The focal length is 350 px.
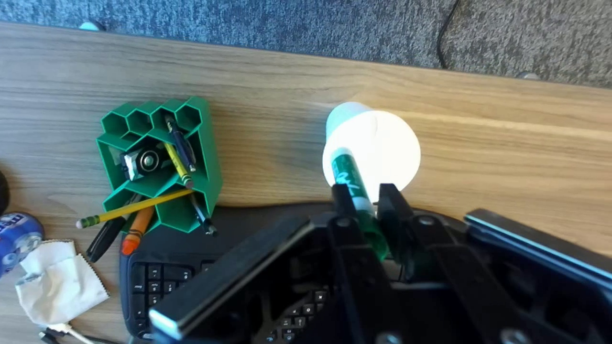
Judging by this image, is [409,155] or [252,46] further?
[252,46]

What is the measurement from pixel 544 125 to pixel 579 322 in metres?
0.405

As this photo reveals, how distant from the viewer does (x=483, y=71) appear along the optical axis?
3.690 feet

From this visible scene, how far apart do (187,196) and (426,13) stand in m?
0.972

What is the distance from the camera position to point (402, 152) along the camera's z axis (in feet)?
1.043

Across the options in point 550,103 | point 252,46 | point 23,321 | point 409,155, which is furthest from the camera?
point 252,46

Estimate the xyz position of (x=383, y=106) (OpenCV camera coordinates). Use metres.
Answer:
(0.092, -0.077, 0.409)

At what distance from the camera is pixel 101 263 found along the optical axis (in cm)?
47.9

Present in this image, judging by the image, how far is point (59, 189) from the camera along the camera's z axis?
432 mm

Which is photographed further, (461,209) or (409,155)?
(461,209)

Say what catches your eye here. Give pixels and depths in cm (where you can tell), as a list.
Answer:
- white cloth (60, 281): 48.1 cm
- maker (348, 173)
- cup (389, 143): 31.4 cm

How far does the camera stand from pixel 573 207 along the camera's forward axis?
47.0 centimetres

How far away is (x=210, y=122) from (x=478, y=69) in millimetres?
1018

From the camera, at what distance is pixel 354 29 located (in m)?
1.074

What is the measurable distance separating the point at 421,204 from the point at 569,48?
1021 mm

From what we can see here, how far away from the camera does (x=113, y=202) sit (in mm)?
356

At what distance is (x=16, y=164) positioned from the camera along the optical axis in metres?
0.416

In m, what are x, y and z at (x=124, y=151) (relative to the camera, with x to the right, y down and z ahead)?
(-0.182, -0.020, 0.353)
